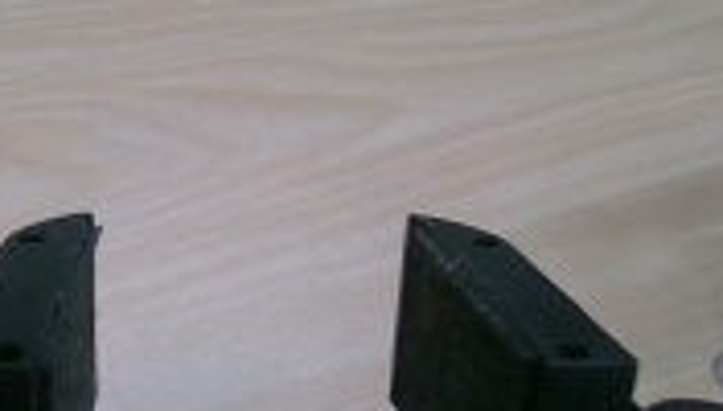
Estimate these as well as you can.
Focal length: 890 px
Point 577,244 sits 26.5cm from the camera.
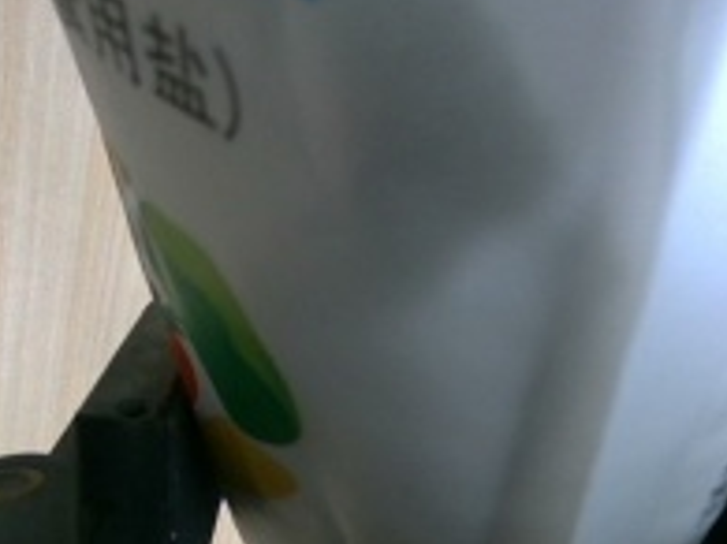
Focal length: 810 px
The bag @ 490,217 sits 4.8cm from the camera.
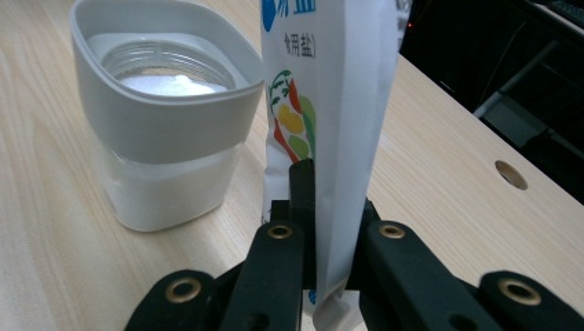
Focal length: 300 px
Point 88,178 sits 18.4cm from the camera.
